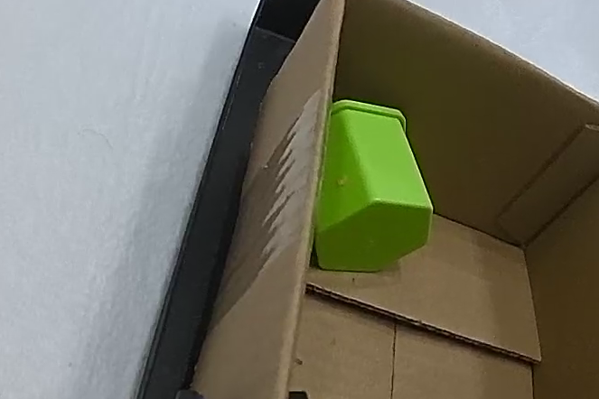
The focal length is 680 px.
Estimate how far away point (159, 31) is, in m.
0.34
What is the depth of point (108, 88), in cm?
30.6
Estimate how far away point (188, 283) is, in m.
0.26
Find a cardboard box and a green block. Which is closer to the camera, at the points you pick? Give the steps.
Cardboard box: at (539, 324), depth ≈ 28.5 cm
Green block: at (374, 206), depth ≈ 23.8 cm
Comparison: 23.8 < 28.5
Answer: green block
